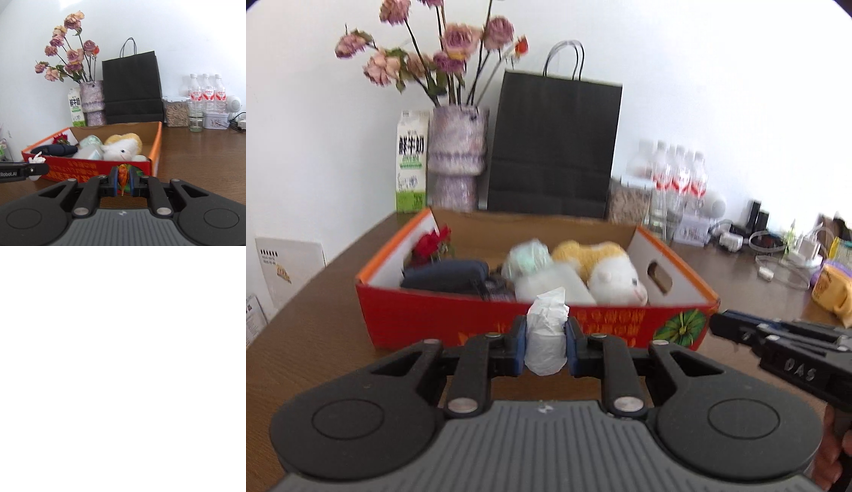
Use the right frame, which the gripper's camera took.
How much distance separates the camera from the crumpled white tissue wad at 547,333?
12.4 cm
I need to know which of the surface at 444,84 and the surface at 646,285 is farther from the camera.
the surface at 444,84
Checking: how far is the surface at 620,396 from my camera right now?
6.3 cm
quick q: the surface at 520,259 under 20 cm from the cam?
no
